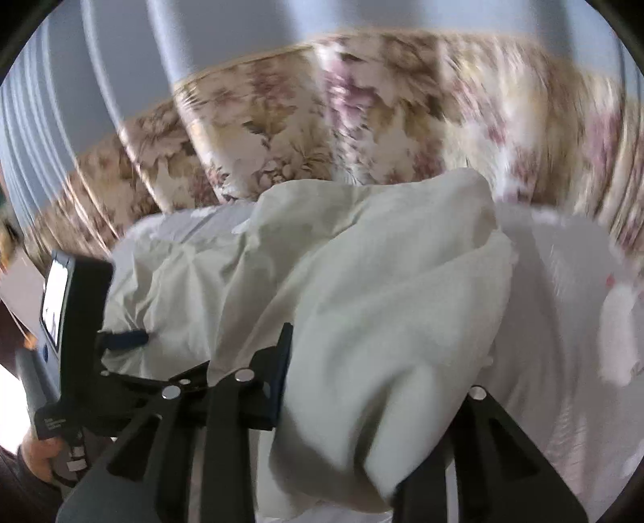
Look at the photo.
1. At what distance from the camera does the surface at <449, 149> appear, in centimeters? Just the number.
35.2
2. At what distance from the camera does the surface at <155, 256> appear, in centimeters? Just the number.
29.3
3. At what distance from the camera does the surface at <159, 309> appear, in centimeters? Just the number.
21.4
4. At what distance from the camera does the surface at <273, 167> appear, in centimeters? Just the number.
42.5
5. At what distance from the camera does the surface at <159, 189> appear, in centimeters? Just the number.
46.1
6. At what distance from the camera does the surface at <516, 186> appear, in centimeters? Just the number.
27.5
